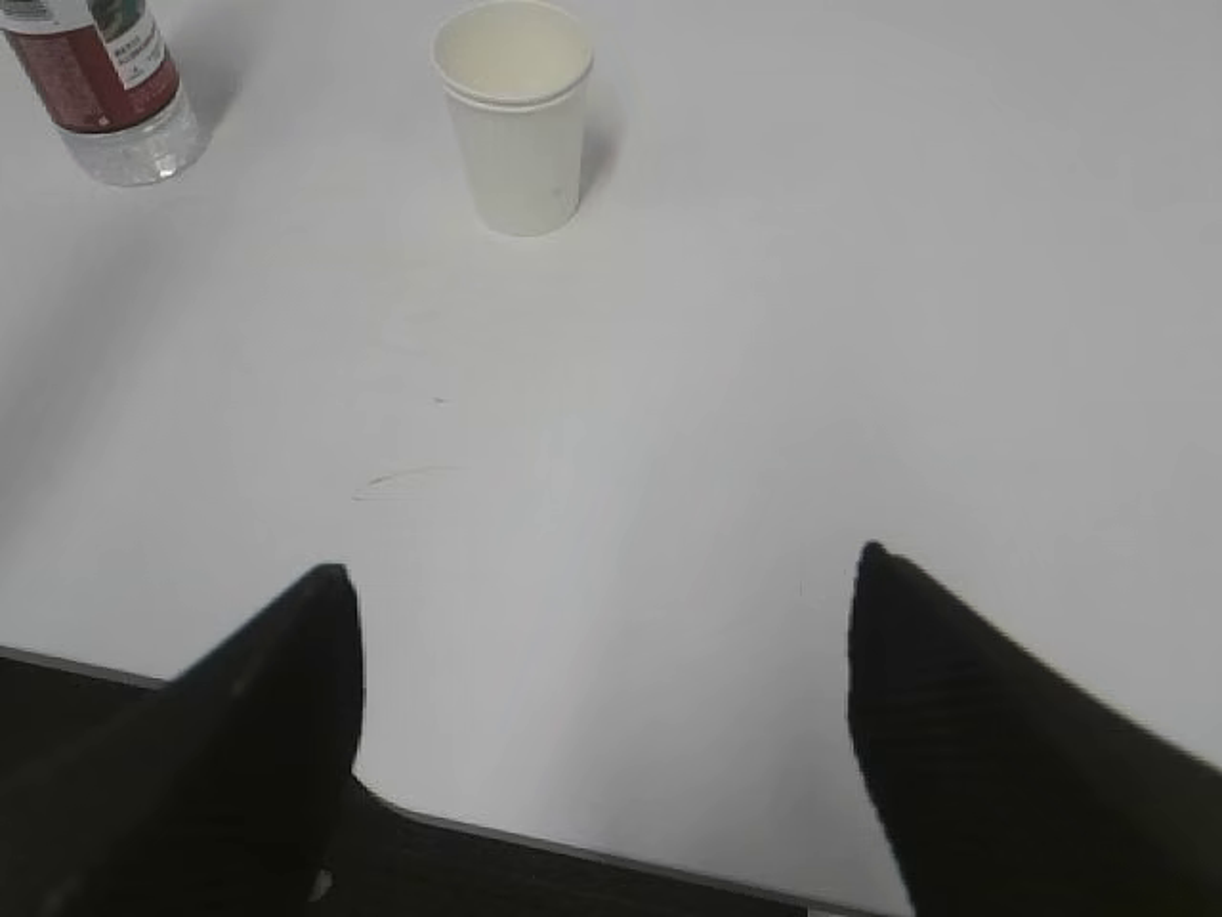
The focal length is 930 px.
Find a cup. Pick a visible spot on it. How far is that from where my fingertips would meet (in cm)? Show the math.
Where the fingertips would meet: pixel (606, 620), depth: about 12.1 cm
Cup: pixel (512, 115), depth: about 40.4 cm
Ahead = object depth - fingertip depth = 40.4 - 12.1 = 28.3 cm
Right of the fingertips: about -4.3 cm
Down from the fingertips: about -15.8 cm
Total distance = sqrt(ahead^2 + right^2 + down^2) = sqrt(28.3^2 + (-4.3)^2 + (-15.8)^2) = 32.7 cm
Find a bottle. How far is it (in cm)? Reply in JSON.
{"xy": [105, 86], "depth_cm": 44.1}
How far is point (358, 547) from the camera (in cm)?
37.8
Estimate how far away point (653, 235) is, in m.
0.48
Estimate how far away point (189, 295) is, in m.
0.45
